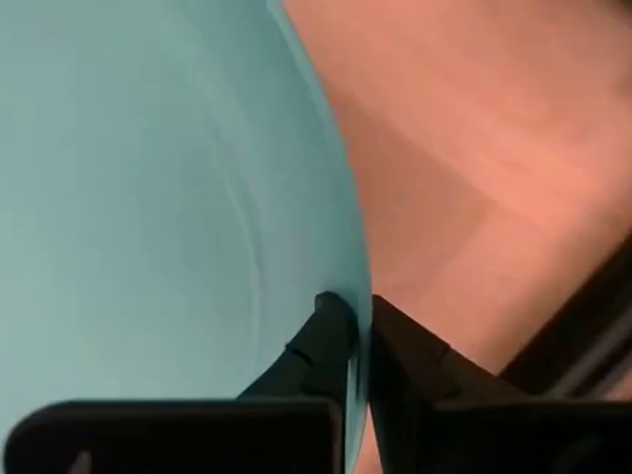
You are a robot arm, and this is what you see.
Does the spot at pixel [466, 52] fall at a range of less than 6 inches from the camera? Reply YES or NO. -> YES
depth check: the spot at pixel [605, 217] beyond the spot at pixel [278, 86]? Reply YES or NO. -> YES
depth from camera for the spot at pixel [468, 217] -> 5.7 inches
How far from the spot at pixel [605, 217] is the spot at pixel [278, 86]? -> 4.7 inches
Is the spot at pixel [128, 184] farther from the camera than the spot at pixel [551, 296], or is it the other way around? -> the spot at pixel [551, 296]
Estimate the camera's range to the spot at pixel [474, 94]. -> 5.2 inches
